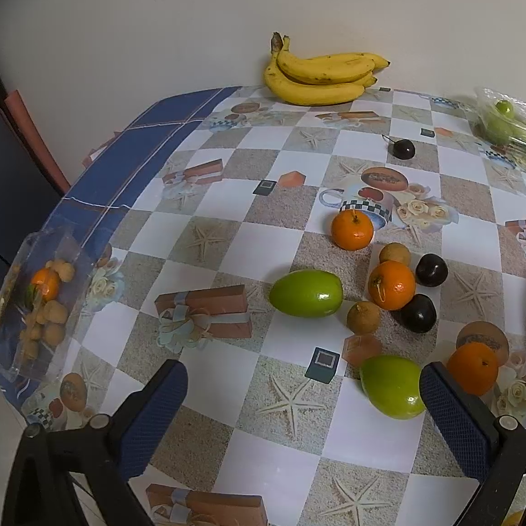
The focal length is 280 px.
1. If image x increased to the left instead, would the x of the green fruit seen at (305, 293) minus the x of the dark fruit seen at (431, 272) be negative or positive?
positive
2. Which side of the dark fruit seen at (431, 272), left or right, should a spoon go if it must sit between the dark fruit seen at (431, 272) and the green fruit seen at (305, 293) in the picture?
left
